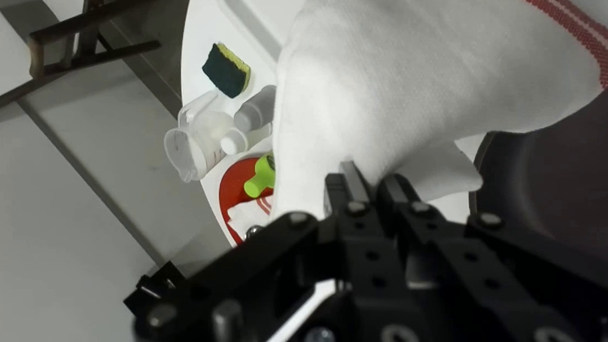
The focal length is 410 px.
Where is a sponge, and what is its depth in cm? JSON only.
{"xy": [226, 70], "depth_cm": 55.4}
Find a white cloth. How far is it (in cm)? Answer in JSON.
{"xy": [448, 47], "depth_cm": 16.3}
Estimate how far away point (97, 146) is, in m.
1.563
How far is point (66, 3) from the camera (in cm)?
133.1
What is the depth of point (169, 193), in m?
1.619
